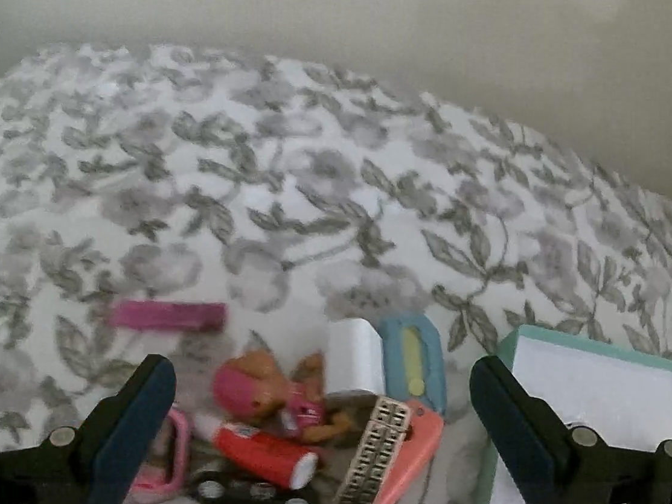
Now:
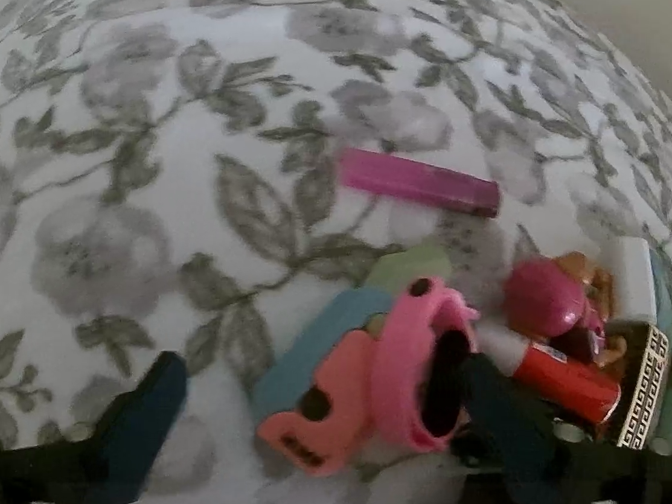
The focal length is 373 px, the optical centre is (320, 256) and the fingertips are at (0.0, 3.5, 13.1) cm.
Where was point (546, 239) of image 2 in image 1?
[278, 337]
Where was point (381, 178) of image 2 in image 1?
[137, 320]
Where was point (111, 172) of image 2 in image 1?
[8, 329]
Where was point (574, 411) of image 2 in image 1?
[262, 476]
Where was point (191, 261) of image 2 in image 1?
[44, 381]
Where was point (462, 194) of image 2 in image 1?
[192, 319]
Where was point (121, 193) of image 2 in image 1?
[13, 342]
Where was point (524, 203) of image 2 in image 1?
[259, 311]
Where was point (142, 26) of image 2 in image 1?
[22, 225]
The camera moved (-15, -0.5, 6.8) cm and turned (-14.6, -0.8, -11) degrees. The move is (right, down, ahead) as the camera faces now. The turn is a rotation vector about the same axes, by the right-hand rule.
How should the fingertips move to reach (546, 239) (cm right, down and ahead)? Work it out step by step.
In image 1: (278, 337)
Lens distortion: too large to triangulate
Depth ~ 17.7 cm
Right of the camera ~ 12.4 cm
Down from the camera ~ -0.9 cm
From the fingertips = (right, down, depth) - fingertips = (12.4, -0.9, 17.7) - (0.0, 3.5, 13.1) = (12.4, -4.4, 4.6) cm
Between the fingers? no
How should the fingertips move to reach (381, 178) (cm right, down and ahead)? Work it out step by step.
In image 1: (137, 320)
Lens distortion: too large to triangulate
Depth ~ 16.4 cm
Right of the camera = (x - centre x) * depth / focal length = (381 - 320) * 16.4 / 373 = 2.7 cm
Down from the camera = (y - centre y) * depth / focal length = (178 - 256) * 16.4 / 373 = -3.4 cm
From the fingertips = (right, down, depth) - fingertips = (2.7, -3.4, 16.4) - (0.0, 3.5, 13.1) = (2.7, -6.9, 3.3) cm
Between the fingers? no
